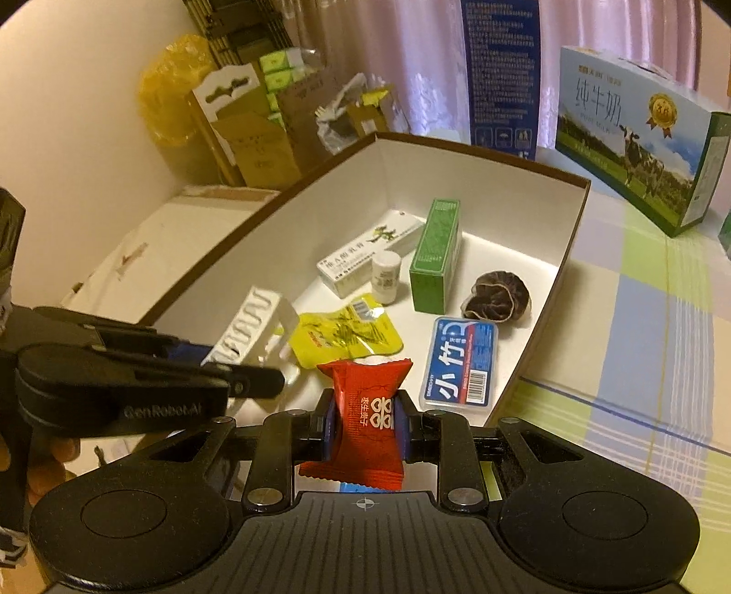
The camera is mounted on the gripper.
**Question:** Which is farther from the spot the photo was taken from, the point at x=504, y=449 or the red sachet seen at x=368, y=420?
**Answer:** Between the point at x=504, y=449 and the red sachet seen at x=368, y=420, the greater distance from the camera belongs to the red sachet seen at x=368, y=420.

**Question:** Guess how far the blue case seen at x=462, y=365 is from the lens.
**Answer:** The camera depth at the blue case seen at x=462, y=365 is 10.0 inches.

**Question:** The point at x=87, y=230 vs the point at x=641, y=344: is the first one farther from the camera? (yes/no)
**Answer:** yes

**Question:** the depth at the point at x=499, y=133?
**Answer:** From the lens, the point at x=499, y=133 is about 14.5 inches away.

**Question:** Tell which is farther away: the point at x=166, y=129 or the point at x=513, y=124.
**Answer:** Comparing the point at x=166, y=129 with the point at x=513, y=124, the object at greater depth is the point at x=166, y=129.

